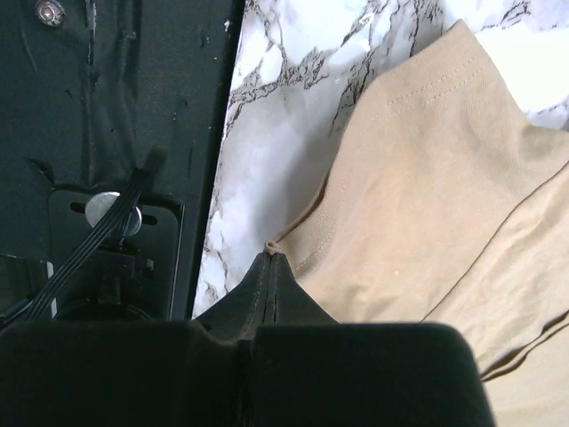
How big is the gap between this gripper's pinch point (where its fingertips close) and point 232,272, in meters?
0.084

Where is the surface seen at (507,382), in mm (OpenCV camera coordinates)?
(183, 138, 286)

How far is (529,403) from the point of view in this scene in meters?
0.307

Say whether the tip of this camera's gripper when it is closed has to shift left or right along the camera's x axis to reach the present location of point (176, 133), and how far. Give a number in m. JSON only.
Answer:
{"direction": "left", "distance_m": 0.052}

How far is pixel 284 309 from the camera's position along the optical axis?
0.088 m

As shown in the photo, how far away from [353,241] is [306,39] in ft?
0.373

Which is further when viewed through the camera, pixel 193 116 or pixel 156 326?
pixel 193 116

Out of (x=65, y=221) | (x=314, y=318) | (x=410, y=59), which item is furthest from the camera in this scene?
(x=65, y=221)

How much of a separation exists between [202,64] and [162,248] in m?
0.107

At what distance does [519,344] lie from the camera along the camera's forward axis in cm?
26.6

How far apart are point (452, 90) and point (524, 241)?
0.380 feet

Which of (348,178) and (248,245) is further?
(248,245)

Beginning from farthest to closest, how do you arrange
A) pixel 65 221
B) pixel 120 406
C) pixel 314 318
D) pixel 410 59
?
pixel 65 221
pixel 410 59
pixel 314 318
pixel 120 406

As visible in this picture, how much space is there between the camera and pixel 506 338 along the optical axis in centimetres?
26.1

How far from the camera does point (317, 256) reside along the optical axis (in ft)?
0.639

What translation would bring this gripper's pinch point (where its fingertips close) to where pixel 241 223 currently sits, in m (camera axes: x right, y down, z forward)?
(-0.021, -0.015, 0.060)

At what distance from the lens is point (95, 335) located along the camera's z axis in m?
0.034

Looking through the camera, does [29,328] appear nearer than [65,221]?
Yes

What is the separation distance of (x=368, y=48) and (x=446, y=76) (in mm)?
41

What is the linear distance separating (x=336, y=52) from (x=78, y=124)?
132 mm

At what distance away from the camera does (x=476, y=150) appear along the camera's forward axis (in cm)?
18.9

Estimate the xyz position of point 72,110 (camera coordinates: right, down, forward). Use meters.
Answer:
(-0.105, -0.051, 0.169)

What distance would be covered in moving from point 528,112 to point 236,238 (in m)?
0.177

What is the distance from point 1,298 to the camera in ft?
0.792

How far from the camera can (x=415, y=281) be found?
23.3 cm

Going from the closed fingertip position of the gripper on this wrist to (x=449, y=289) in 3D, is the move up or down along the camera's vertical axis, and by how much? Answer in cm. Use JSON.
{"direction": "down", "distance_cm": 3.1}

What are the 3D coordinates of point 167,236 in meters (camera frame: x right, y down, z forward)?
(-0.070, 0.012, 0.205)
